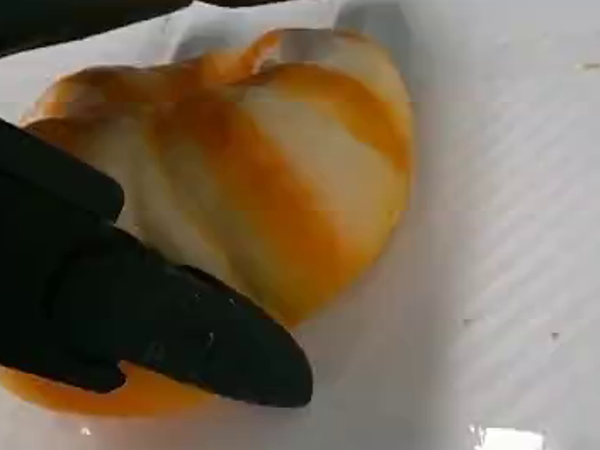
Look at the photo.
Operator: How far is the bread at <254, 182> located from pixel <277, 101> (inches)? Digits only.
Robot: 0.7
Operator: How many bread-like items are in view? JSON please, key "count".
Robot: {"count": 1}
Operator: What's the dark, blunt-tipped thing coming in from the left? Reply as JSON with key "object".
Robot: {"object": "gripper finger"}
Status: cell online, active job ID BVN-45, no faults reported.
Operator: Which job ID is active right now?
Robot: The active job ID is BVN-45.
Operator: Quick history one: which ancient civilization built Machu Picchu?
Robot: The Inca
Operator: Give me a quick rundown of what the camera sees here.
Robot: A glossy orange-brown and cream striped item, which looks like a bread roll, sits on a white surface with faint diagonal ridges. Black gripper fingers reach in from the left and top edges, and the lower one covers part of the item.
